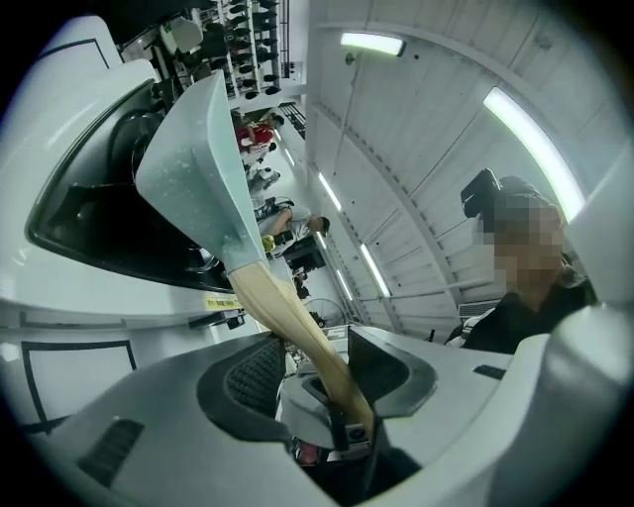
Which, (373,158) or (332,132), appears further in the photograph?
(332,132)

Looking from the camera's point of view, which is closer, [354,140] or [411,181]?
[411,181]

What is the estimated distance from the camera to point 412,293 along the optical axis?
244.9 centimetres

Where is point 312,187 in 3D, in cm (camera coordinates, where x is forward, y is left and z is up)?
(429.1, 13.4, 202.8)

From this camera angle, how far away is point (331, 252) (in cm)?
461.9

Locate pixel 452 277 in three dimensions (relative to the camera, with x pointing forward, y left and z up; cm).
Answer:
(160.6, -182.5, -31.3)

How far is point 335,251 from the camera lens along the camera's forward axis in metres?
4.626

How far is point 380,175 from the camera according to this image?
2.050 metres

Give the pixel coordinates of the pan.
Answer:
[193, 168]

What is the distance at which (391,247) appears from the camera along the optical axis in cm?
269.9

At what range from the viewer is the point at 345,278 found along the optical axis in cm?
443.5

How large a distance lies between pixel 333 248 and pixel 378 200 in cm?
233.1

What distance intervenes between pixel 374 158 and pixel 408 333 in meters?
3.688

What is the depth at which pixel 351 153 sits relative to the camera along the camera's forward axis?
2613mm

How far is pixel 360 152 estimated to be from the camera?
7.285ft

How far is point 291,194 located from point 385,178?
9.471 feet

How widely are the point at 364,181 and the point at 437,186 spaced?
4.803ft

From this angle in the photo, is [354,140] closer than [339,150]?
Yes
